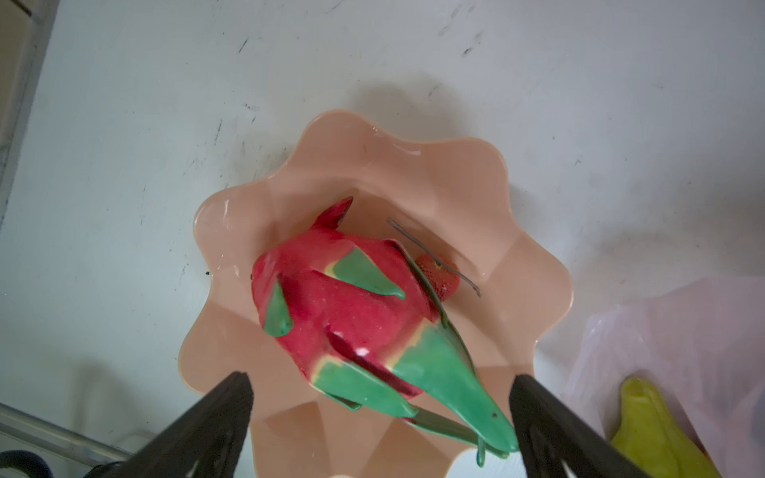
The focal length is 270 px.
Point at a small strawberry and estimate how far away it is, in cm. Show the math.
Pixel: (438, 275)
Opposite edges: (427, 254), (453, 293)
Span in the image = sqrt((453 - 427)^2 + (293 - 254)^2) = 47 px
Actual span ≈ 3.3 cm
Depth = focal length * actual span / span in the image = 270 * 3.3 / 47 = 19.0 cm
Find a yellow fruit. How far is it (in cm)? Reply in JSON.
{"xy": [654, 434], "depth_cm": 21.5}
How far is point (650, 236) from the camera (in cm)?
23.3
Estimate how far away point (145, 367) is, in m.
0.24
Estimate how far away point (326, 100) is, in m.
0.22
